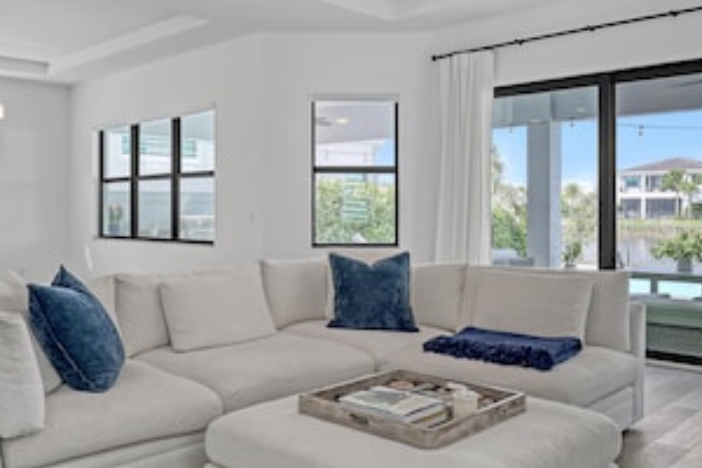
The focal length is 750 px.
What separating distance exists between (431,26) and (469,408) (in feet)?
14.8

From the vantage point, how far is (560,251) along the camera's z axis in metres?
6.25

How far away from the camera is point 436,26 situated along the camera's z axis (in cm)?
651

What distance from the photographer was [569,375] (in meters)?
3.59

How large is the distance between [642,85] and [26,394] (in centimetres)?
490

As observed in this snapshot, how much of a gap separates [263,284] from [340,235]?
7.42 feet

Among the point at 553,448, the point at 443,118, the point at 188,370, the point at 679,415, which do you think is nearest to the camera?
the point at 553,448

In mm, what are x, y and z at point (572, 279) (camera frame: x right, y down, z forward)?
(1207, 245, 4235)

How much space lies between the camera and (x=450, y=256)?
6430 millimetres

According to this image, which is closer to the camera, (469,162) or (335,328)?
(335,328)

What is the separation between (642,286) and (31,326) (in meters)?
4.51

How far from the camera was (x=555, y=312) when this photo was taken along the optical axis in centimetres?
416

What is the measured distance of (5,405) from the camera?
255 cm

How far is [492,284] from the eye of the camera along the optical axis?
446 cm

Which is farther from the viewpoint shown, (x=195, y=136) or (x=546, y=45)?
(x=195, y=136)

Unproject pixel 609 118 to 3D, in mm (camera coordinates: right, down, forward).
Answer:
(1974, -898, 5881)

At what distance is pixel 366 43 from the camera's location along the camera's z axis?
6.63m

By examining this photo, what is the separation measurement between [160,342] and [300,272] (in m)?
1.14

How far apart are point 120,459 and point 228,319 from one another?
129cm

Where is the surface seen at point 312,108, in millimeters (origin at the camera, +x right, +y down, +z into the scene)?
(-353, -1120, 6647)

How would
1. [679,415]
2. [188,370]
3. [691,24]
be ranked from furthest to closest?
[691,24], [679,415], [188,370]

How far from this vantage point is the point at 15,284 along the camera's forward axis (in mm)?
3242

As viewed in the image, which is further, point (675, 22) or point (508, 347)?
point (675, 22)
